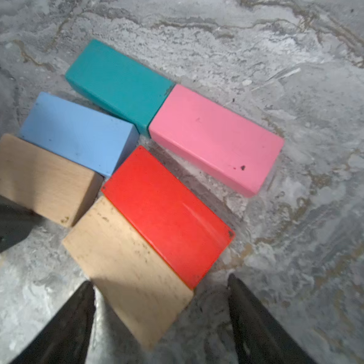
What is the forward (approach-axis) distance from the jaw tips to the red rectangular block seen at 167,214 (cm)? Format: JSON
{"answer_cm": 1.3}
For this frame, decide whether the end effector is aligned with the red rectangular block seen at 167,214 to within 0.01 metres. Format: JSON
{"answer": false}
